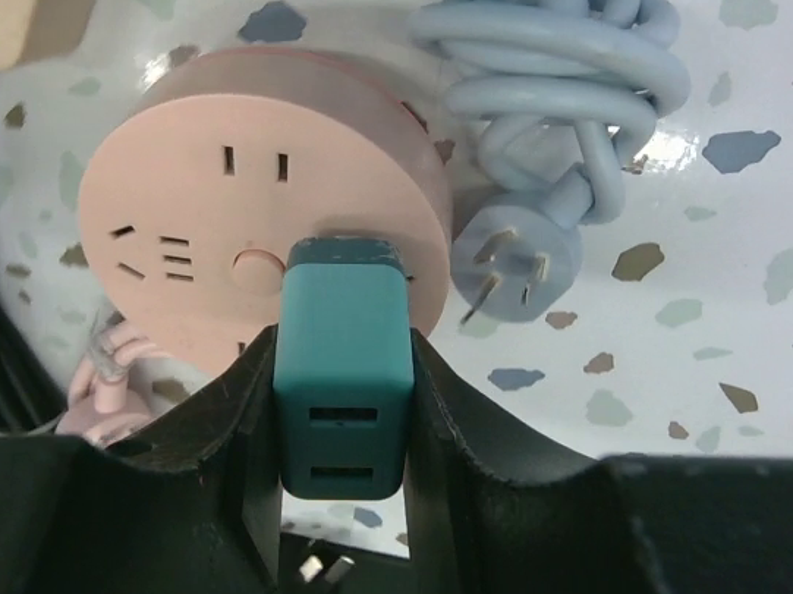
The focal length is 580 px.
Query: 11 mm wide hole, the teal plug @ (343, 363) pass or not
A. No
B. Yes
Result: A
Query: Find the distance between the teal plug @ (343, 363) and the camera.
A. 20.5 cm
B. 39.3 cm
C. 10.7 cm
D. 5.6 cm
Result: C
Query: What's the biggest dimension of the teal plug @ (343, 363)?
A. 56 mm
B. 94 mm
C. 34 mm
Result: A
